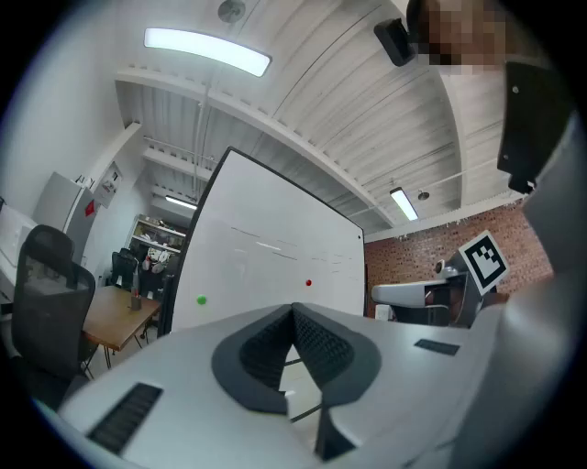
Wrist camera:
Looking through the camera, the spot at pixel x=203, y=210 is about 45.7 cm away.
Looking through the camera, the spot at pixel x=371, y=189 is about 254.5 cm away.
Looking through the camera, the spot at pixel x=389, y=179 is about 222.9 cm away.
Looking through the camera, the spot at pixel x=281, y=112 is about 140.9 cm away.
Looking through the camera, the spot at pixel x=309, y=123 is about 152.3 cm away.
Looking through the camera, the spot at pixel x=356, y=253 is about 108.9 cm away.
